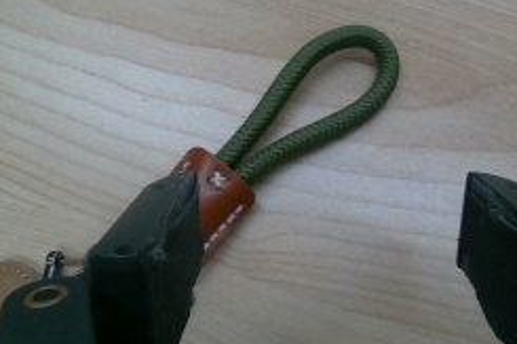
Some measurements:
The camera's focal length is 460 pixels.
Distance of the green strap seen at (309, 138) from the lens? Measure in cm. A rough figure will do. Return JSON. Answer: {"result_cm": 14}
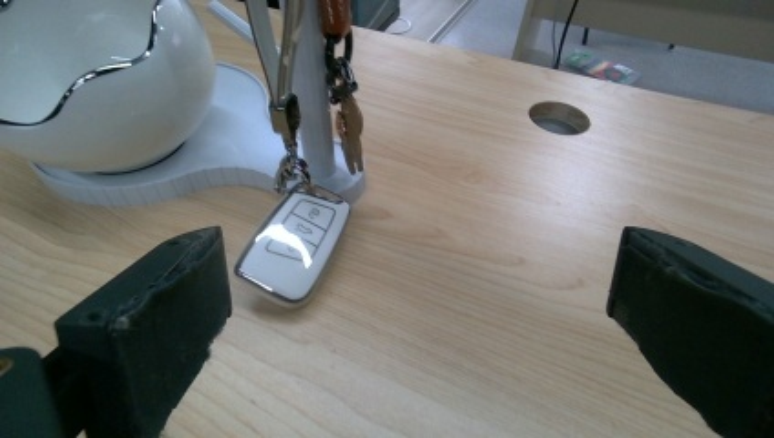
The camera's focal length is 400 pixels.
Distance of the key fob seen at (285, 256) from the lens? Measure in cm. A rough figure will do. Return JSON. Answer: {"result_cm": 20}
